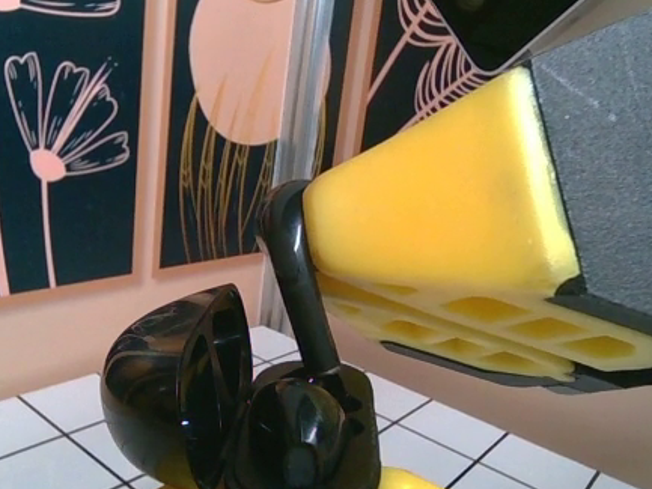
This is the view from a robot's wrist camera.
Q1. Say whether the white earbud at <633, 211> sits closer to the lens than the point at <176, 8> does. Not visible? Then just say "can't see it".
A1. can't see it

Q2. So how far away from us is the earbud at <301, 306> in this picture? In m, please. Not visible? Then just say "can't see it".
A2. around 0.09 m

